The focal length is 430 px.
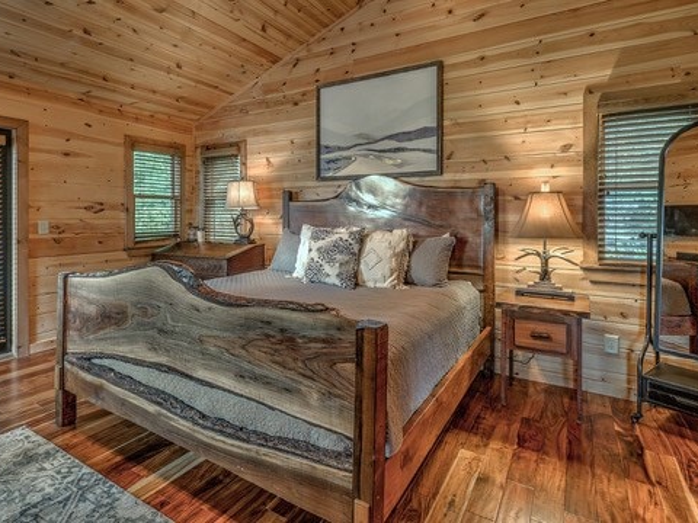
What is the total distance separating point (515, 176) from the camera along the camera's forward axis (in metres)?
3.23

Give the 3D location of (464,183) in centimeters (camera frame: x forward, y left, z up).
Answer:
(341, -90, 61)

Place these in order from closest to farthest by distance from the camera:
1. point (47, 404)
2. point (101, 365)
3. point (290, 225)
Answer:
1. point (101, 365)
2. point (47, 404)
3. point (290, 225)

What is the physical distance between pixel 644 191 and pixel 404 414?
2295 millimetres

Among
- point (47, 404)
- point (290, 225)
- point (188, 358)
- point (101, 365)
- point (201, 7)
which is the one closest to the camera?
point (188, 358)

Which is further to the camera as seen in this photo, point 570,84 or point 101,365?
point 570,84

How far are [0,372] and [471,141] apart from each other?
3.99 m

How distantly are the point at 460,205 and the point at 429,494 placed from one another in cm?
208

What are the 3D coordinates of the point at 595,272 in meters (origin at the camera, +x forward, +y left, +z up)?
(3.05, -1.70, -0.08)

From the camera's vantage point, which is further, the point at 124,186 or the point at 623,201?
the point at 124,186

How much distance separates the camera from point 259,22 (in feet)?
11.9

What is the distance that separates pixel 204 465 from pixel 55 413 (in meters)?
1.06

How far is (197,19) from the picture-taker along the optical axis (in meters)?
3.37

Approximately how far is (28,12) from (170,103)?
5.30 ft

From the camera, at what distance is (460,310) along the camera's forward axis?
260 centimetres

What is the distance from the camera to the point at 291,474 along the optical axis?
1.52 metres

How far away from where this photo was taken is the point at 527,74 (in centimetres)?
314

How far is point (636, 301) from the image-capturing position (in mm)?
2958

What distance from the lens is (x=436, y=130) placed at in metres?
3.46

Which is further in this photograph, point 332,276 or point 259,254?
point 259,254

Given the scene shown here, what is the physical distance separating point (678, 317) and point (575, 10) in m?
2.10

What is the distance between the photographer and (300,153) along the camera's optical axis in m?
4.17

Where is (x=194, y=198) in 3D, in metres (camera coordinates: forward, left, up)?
(4.90, 1.78, 0.73)
